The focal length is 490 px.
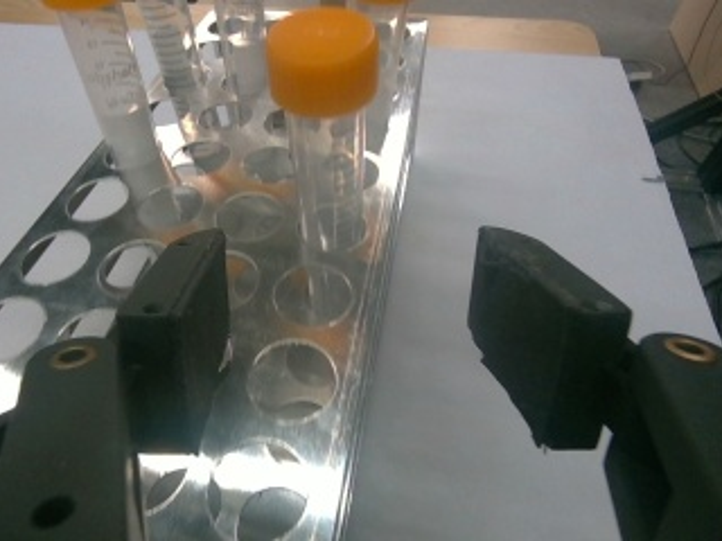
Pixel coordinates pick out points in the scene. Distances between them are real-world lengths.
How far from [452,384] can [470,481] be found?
0.115 ft

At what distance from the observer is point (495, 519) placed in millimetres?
158

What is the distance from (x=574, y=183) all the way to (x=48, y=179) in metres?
0.282

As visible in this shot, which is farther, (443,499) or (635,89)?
(635,89)

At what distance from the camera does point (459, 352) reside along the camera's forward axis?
19.7 centimetres

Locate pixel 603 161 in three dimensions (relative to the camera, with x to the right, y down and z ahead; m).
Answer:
(0.129, -0.059, 0.275)

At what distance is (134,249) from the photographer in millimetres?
127

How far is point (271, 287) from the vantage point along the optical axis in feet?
0.388

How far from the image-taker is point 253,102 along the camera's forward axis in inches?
6.83

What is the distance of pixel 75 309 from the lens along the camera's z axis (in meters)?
0.114

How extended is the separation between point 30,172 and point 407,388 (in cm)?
23.7

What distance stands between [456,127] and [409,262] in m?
0.109

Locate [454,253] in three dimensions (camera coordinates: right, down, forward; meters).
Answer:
(0.042, -0.008, 0.230)

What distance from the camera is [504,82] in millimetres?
323

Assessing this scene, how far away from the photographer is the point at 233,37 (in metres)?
0.161

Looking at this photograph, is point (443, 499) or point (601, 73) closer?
point (443, 499)

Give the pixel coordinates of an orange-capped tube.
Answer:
(326, 136)

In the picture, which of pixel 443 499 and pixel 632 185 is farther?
pixel 632 185
